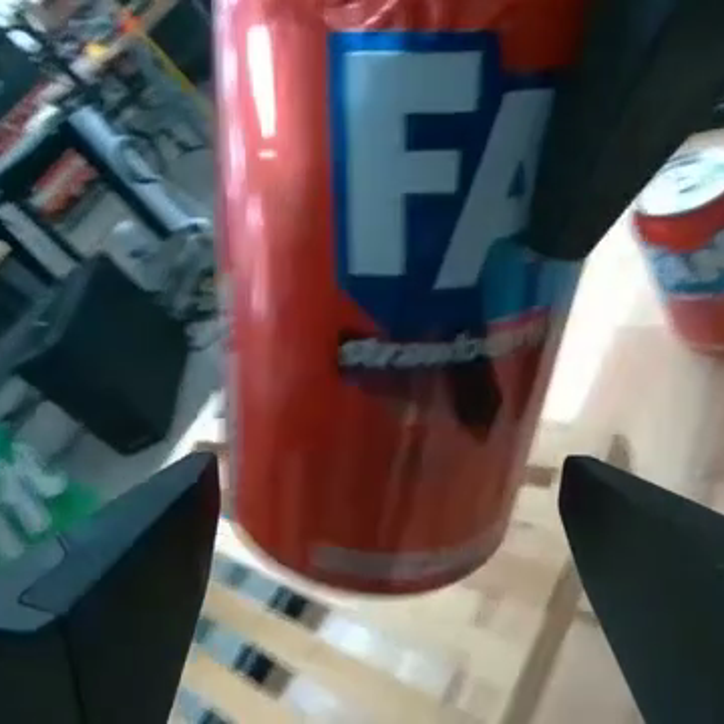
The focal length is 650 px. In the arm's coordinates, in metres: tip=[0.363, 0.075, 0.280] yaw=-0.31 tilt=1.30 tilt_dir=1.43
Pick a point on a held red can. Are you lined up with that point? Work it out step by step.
Held red can: at (387, 284)
Where the gripper would land if it went straight down: (391, 481)
Gap right in the picture ≈ 0.016 m
Gap up in the picture ≈ 0.005 m
Picture right, in the arm's axes = (cos(yaw), sin(yaw)) = (cos(-0.31), sin(-0.31)) = (0.952, -0.305)
Picture up, in the arm's axes = (-sin(yaw), cos(yaw)) = (0.305, 0.952)
Move = gap right × picture right + gap up × picture up = 0.016 × (0.952, -0.305) + 0.005 × (0.305, 0.952) = (0.017, 0.000) m
New position = tip + move = (0.363, 0.075) + (0.017, 0.000) = (0.380, 0.075) m
Distance to move = √(0.017² + 0.000²) = 0.017 m
Lined up (within 0.02 m)? 0.017 < 0.02, so yes
